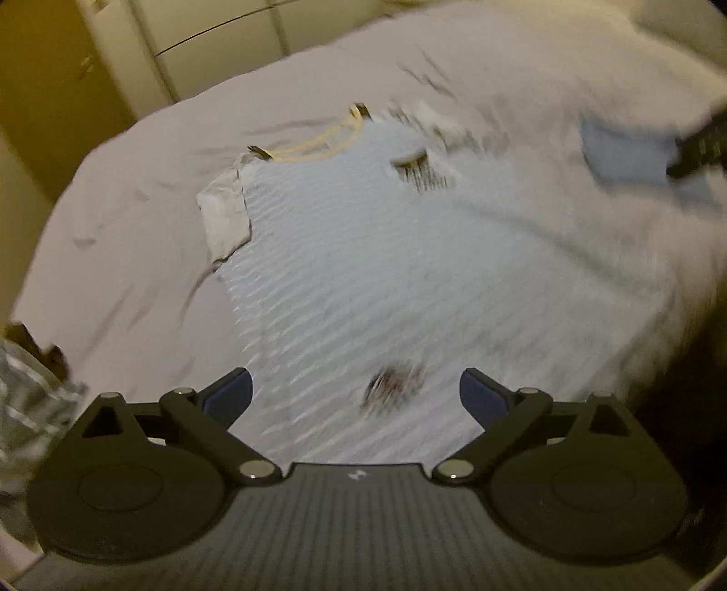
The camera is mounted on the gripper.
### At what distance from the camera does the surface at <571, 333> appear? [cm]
roughly 29.1 centimeters

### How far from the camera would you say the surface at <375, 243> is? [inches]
roughly 15.8 inches

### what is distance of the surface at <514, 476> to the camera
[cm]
roughly 5.5 centimeters

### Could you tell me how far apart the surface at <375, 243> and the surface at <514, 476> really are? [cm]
roughly 36.1 centimeters

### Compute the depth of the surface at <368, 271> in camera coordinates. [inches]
roughly 14.9 inches

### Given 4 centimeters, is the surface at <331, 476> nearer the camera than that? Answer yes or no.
no

